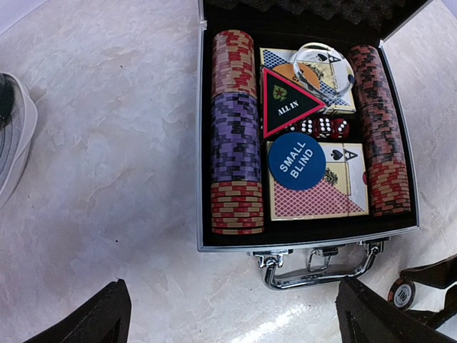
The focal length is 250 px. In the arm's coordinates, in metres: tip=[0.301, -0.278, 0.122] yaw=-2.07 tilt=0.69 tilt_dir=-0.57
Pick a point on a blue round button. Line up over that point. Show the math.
Blue round button: at (297, 163)
Spot straight below the gripper: (224, 262)
Gap right in the image ≈ 0.059 m
Gap up in the image ≈ 0.078 m
Image right, in the arm's axes = (cos(yaw), sin(yaw)) = (cos(-2.07), sin(-2.07)) = (-0.479, -0.878)
Image up, in the arm's axes = (-sin(yaw), cos(yaw)) = (0.878, -0.479)
Move = gap right × image right + gap up × image up = 0.059 × (-0.479, -0.878) + 0.078 × (0.878, -0.479) = (0.040, -0.089) m
Goal = tip + move = (0.301, -0.278) + (0.040, -0.089) = (0.341, -0.367) m
Length of the move = √(0.040² + (-0.089)²) = 0.098 m
Lined up before moving (within 0.02 m)? 0.098 ≥ 0.02, so no
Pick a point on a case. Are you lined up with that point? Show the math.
Case: at (283, 24)
Spot straight below the gripper: (224, 262)
Gap right in the image ≈ 0.061 m
Gap up in the image ≈ 0.217 m
Image right, in the arm's axes = (cos(yaw), sin(yaw)) = (cos(-2.07), sin(-2.07)) = (-0.479, -0.878)
Image up, in the arm's axes = (-sin(yaw), cos(yaw)) = (0.878, -0.479)
Move = gap right × image right + gap up × image up = 0.061 × (-0.479, -0.878) + 0.217 × (0.878, -0.479) = (0.161, -0.158) m
Goal = tip + move = (0.301, -0.278) + (0.161, -0.158) = (0.462, -0.436) m
Length of the move = √(0.161² + (-0.158)²) = 0.226 m
Lined up (within 0.02 m)? 0.226 ≥ 0.02, so no
